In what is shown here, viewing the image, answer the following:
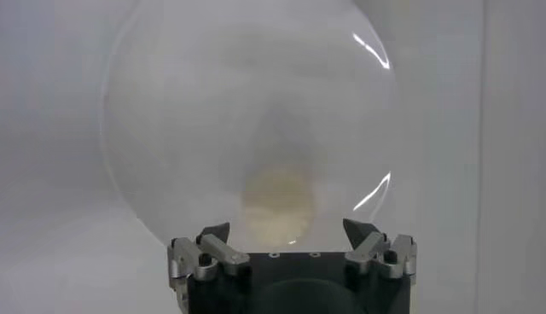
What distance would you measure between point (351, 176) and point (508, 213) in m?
0.249

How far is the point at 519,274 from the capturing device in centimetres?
39.1

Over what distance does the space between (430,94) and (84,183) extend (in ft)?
1.351

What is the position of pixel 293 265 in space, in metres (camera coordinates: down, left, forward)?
(0.057, -0.010, 0.155)

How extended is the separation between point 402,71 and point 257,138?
20.7cm

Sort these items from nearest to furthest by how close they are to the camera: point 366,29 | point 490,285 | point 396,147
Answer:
point 366,29
point 396,147
point 490,285

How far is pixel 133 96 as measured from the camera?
0.261 m

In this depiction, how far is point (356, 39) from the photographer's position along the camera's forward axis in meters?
0.312

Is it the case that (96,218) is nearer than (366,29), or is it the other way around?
(96,218)

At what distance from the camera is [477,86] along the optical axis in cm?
38.8

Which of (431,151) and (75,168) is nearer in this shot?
(75,168)

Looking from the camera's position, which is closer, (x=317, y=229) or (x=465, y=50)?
(x=317, y=229)

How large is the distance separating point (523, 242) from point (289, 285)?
0.427 metres

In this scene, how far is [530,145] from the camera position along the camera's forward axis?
0.383m

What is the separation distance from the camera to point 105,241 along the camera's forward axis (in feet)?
0.876

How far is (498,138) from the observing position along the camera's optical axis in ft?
1.275

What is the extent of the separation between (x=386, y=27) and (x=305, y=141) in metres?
0.177

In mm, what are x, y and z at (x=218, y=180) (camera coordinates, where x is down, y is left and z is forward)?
(19, 59, 293)

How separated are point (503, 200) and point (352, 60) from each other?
0.296 meters

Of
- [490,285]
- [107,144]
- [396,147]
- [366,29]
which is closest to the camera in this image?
[107,144]

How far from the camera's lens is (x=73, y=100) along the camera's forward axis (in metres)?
0.257

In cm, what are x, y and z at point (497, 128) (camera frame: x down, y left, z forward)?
(-4.7, -31.1, 38.8)

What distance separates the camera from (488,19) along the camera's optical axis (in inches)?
15.19
